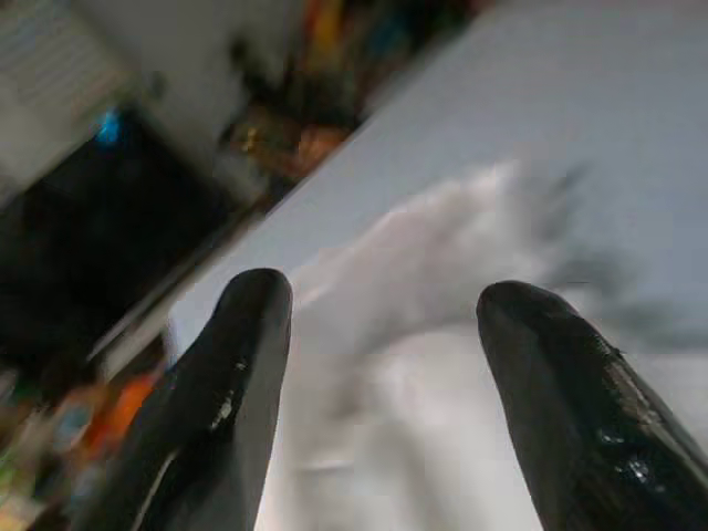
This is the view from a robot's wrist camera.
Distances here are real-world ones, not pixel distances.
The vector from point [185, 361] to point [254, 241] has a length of twenty-six inches.
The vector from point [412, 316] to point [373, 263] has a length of four inches.
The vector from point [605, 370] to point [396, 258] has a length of fourteen inches.
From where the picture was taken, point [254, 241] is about twenty-eight inches away.
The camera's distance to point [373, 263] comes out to seventeen inches.
